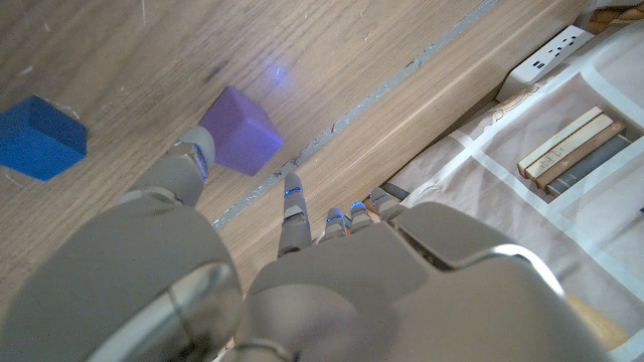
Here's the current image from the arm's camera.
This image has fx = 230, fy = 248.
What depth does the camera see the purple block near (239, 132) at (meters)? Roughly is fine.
0.15
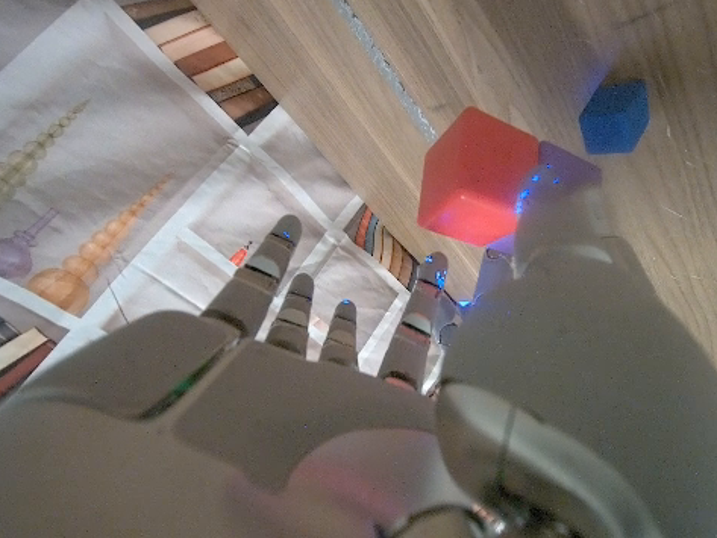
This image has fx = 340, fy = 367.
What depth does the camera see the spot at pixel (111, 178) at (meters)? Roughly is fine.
0.46
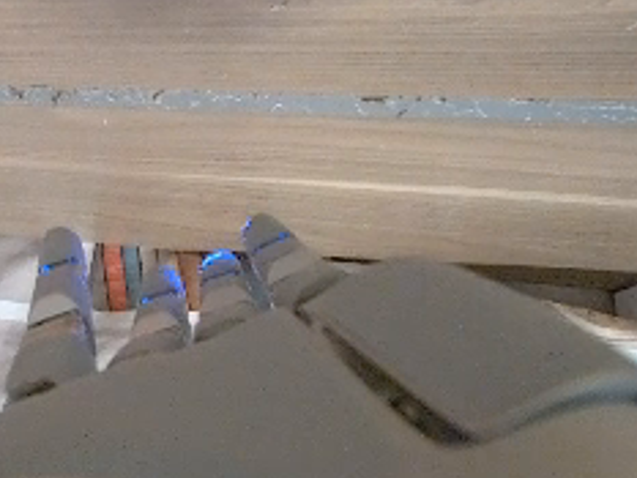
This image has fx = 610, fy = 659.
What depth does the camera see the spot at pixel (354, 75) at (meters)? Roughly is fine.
0.31
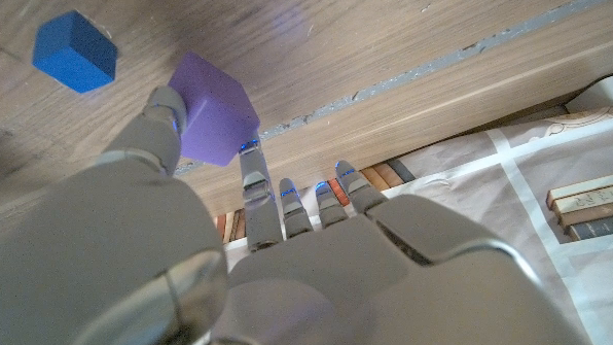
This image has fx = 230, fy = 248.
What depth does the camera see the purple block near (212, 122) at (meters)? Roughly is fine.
0.13
